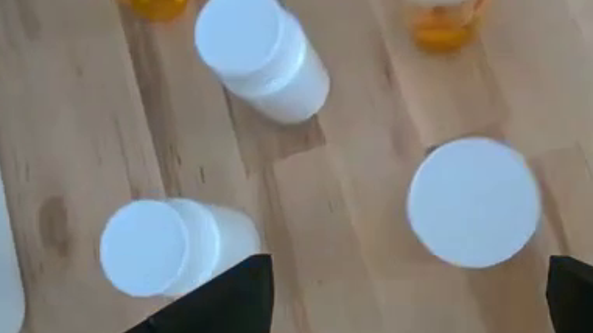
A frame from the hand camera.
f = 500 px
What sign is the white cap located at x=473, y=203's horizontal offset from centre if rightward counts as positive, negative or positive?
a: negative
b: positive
b

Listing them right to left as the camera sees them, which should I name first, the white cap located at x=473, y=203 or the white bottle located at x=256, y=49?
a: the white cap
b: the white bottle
a

